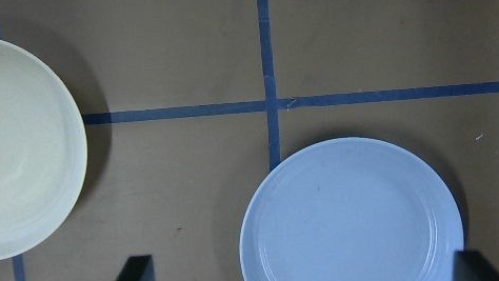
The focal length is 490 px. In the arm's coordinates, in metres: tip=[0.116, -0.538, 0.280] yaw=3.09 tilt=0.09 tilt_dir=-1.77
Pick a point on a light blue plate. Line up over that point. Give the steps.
Light blue plate: pixel (352, 232)
Going straight down, the gripper lands at: (274, 142)
Offset right in the image ≈ 0.071 m
Offset up in the image ≈ -0.086 m
Image right, in the arm's axes = (cos(yaw), sin(yaw)) = (cos(3.09), sin(3.09)) = (-0.999, 0.052)
Image up, in the arm's axes = (-sin(yaw), cos(yaw)) = (-0.052, -0.999)
Move = offset right × image right + offset up × image up = 0.071 × (-0.999, 0.052) + (-0.086) × (-0.052, -0.999) = (-0.066, 0.090) m
Target = tip + move = (0.116, -0.538) + (-0.066, 0.090) = (0.050, -0.448) m
Length of the move = √((-0.066)² + 0.090²) = 0.112 m
Already lined up (within 0.02 m)? 0.112 ≥ 0.02, so no
